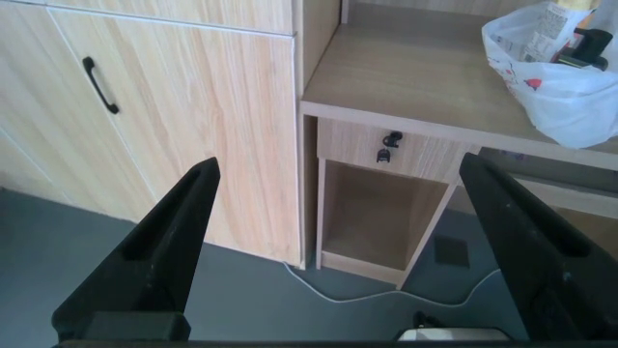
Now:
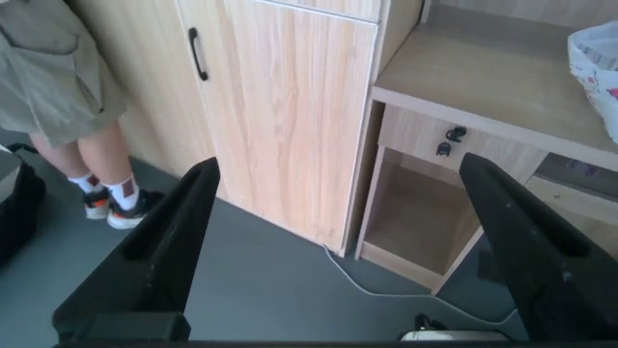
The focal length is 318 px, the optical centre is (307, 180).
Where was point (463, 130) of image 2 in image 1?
[399, 135]
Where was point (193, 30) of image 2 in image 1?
[88, 59]
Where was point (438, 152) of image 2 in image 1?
[379, 159]
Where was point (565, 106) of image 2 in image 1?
[489, 98]
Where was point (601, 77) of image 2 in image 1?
[517, 69]
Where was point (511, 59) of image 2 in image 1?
[434, 54]
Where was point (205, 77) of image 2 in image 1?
[115, 110]
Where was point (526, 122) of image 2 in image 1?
[457, 119]
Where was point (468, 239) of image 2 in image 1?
[424, 231]
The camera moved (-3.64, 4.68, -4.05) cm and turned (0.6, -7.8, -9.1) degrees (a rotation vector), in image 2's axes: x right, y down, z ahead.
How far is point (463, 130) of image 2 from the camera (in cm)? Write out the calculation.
Same point in image 1: (399, 135)
Lens distortion: small
Corrected for the turn = (399, 135) rotated by (-0.6, 7.8, 9.1) degrees = (454, 156)
Disparity in y = 156 − 130 = 26 px
Pixels from centre = 156 − 180 = -24 px
Depth = (focal length × move down − pixels from centre × move ahead) ÷ disparity = (318 × 4.68 − (-24) × (-4.05)) ÷ 26 = (1488.24 − 97.2) ÷ 26 = 1391.04 ÷ 26 = 53.5 cm
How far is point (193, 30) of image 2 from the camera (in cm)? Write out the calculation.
Same point in image 1: (88, 59)
Lens distortion: small
Corrected for the turn = (88, 59) rotated by (-0.6, 7.8, 9.1) degrees = (166, 44)
Disparity in x = 166 − 193 = -27 px
Pixels from centre = 166 − 307 = -141 px
Depth = (focal length × move right − pixels from centre × move ahead) ÷ disparity = (318 × (-3.64) − (-141) × (-4.05)) ÷ (-27) = (-1157.52 − 571.05) ÷ (-27) = -1728.57 ÷ (-27) = 64.0 cm
